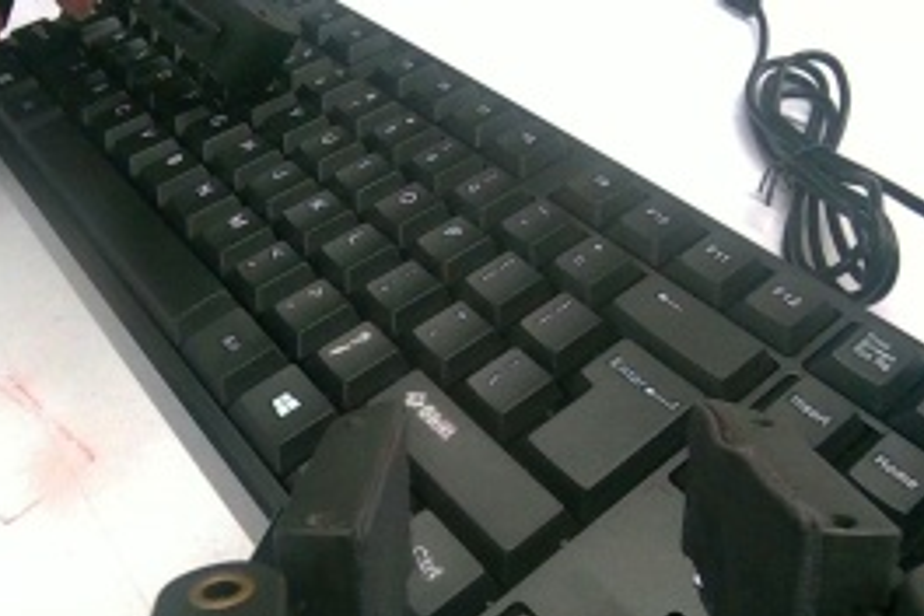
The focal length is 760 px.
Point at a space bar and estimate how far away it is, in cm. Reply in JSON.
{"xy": [180, 292], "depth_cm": 18.3}
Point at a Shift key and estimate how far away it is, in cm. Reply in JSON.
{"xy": [502, 512], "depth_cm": 14.0}
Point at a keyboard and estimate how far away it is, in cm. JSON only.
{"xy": [351, 239], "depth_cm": 18.7}
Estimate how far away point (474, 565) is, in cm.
13.4
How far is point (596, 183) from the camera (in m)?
0.194
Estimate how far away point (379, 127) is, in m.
0.216
